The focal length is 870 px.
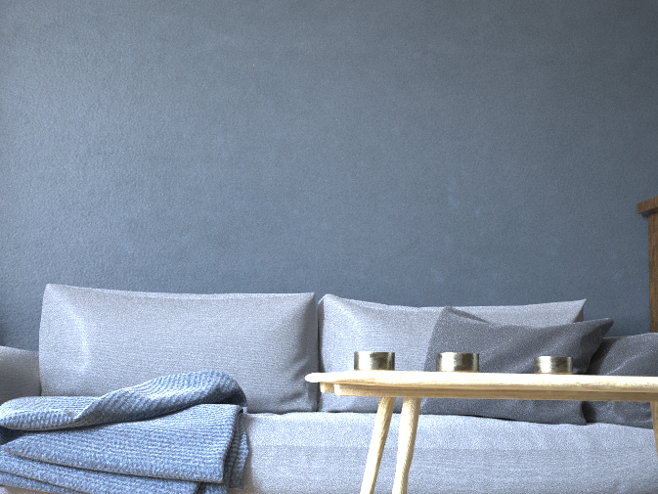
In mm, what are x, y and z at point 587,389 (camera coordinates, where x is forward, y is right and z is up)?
(1326, 386, -215)

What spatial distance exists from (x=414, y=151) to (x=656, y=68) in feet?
3.16

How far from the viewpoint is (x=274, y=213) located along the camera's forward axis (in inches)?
121

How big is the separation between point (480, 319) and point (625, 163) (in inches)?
38.2

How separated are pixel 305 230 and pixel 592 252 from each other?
1042mm

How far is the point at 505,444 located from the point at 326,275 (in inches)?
42.4

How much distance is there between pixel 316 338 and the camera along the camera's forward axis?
9.08 ft

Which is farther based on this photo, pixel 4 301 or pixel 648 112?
pixel 648 112

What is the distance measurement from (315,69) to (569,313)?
122 cm

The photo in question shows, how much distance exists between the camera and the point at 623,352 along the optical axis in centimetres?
245

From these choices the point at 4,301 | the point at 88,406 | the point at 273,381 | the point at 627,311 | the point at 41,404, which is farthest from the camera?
the point at 627,311

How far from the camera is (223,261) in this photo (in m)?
3.02

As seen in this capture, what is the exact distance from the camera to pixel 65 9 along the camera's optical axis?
3.06 meters

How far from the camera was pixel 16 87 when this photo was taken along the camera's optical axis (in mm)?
3001

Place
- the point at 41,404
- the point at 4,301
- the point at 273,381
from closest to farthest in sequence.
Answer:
1. the point at 41,404
2. the point at 273,381
3. the point at 4,301

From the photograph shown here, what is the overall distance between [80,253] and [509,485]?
65.1 inches

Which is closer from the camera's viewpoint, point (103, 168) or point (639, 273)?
point (103, 168)

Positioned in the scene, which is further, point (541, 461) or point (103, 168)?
point (103, 168)

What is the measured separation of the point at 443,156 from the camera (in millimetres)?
3181

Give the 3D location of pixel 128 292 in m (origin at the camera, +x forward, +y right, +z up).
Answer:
(2.69, -0.63, -0.14)

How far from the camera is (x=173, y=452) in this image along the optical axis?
1955 millimetres

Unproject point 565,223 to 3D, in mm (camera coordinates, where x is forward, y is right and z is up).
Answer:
(3209, 848, 82)

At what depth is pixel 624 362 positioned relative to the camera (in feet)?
7.92
